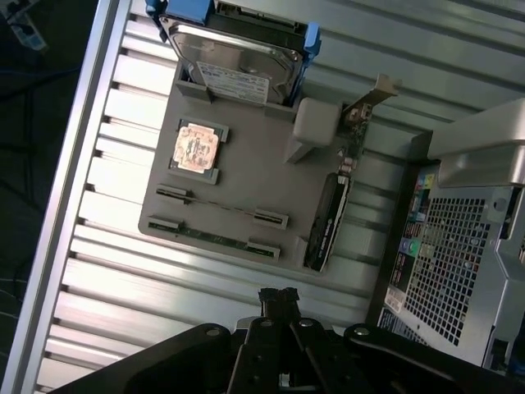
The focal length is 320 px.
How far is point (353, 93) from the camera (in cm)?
37.0
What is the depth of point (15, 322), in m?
1.25
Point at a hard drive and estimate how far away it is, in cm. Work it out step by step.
Location: (250, 57)
Endpoints: (164, 36), (305, 69)
Size in the image = √((305 − 164)² + (69 − 36)²) = 145 px
True size ≈ 10.8 cm
Distance from the camera = focal length × true size / size in the image = 320 × 10.8 / 145 = 23.8 cm
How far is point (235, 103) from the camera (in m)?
0.36
